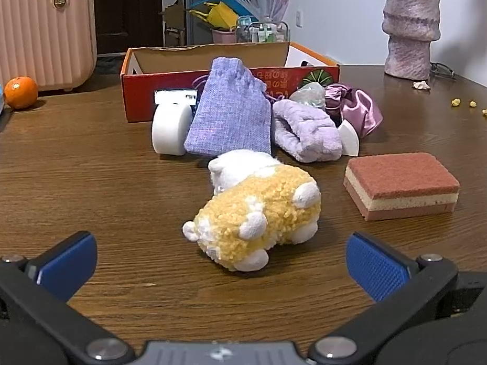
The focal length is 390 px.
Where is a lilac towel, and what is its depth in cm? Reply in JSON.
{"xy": [307, 135], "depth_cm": 41.3}
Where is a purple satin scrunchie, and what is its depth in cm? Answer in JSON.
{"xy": [348, 104], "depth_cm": 48.6}
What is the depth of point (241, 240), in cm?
25.9
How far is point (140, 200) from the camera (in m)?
0.367
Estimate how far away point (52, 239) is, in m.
0.307
